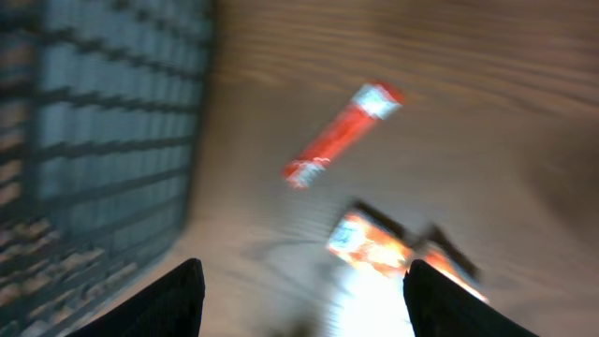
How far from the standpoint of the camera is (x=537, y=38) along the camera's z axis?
295 mm

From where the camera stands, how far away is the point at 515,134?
310mm

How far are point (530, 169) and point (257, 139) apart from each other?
0.993 feet

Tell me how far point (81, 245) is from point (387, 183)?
0.976ft

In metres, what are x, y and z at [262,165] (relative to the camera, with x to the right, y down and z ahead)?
(-0.050, -0.004, 0.387)

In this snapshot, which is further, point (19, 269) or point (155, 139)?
point (155, 139)

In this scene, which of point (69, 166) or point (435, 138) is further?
point (435, 138)

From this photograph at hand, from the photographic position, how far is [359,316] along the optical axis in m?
0.376

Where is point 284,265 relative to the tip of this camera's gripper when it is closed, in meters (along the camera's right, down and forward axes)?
(-0.021, 0.092, 0.300)

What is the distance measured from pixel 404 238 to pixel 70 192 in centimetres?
32.2

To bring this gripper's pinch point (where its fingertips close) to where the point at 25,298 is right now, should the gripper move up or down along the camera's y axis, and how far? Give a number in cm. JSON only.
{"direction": "down", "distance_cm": 5.2}

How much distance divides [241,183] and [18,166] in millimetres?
238

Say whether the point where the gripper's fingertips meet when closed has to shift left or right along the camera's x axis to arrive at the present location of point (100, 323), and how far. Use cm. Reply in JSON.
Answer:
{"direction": "left", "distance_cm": 3.9}

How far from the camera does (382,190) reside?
0.352 metres

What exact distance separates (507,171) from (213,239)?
36.4cm

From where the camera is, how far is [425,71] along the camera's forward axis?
0.325 metres

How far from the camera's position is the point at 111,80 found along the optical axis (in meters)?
0.227

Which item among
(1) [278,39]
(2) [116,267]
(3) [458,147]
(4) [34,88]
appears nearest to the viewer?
(4) [34,88]

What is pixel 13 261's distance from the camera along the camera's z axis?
0.187 m

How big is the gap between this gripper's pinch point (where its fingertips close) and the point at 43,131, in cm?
19.2

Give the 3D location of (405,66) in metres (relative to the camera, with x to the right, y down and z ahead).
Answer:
(0.113, -0.111, 0.330)

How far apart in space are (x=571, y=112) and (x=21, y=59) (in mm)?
438

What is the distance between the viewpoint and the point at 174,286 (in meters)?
0.079

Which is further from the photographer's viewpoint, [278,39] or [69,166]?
[278,39]

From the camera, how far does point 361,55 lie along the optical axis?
341mm

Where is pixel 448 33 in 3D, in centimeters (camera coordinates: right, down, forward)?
(15.4, -14.2, 31.5)

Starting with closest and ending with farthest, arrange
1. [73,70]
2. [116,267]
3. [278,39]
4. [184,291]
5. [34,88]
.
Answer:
[184,291] → [34,88] → [73,70] → [116,267] → [278,39]
